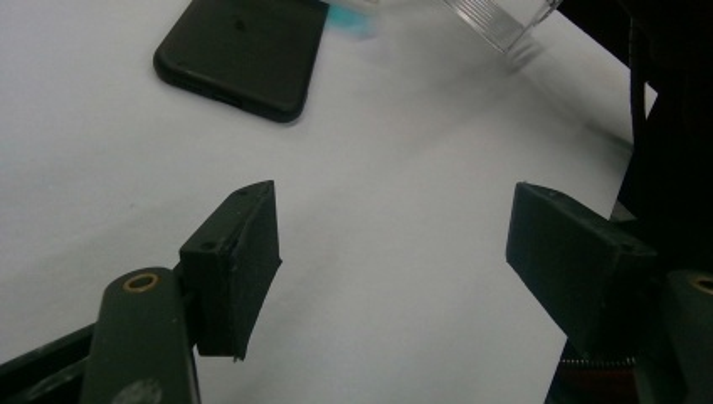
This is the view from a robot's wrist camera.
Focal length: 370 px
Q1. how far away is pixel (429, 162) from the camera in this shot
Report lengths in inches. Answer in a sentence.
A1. In this image, the depth of pixel (429, 162) is roughly 9.1 inches.

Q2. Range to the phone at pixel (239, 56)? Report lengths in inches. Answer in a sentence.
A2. The distance from the camera to the phone at pixel (239, 56) is 7.9 inches.

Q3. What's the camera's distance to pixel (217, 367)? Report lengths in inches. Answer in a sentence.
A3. From where the picture was taken, pixel (217, 367) is about 5.1 inches away.

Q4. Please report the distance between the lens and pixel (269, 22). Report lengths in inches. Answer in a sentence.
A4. Pixel (269, 22) sits 8.9 inches from the camera.

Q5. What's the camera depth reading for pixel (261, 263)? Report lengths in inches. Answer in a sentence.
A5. The camera is separated from pixel (261, 263) by 3.4 inches.

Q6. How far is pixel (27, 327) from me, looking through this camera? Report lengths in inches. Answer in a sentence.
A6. Measured from the camera, pixel (27, 327) is 4.5 inches away.

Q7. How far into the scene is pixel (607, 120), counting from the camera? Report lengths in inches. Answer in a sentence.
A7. In this image, the depth of pixel (607, 120) is roughly 14.8 inches.

